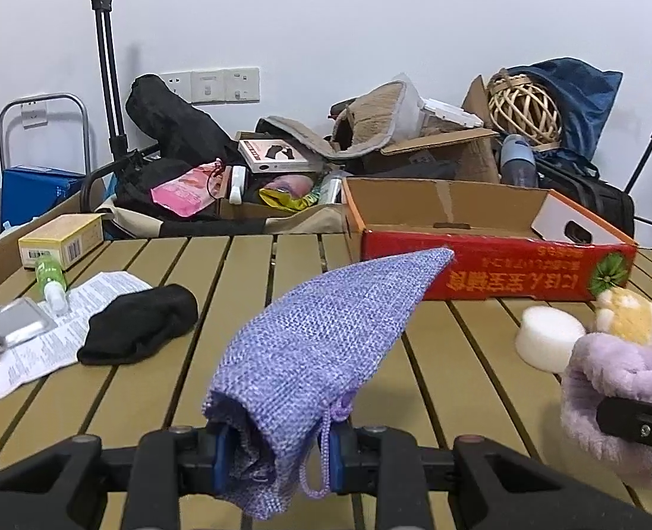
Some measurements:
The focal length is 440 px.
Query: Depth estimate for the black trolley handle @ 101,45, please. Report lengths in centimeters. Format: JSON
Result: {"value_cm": 75.7}
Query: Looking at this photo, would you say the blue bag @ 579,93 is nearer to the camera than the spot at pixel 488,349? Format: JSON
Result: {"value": false}
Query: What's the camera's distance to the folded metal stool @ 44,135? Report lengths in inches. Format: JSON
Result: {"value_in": 41.0}
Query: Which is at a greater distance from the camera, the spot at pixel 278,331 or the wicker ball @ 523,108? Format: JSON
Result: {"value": "wicker ball @ 523,108"}
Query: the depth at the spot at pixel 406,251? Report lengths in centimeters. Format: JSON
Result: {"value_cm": 41.6}
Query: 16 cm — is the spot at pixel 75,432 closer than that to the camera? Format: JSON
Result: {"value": false}
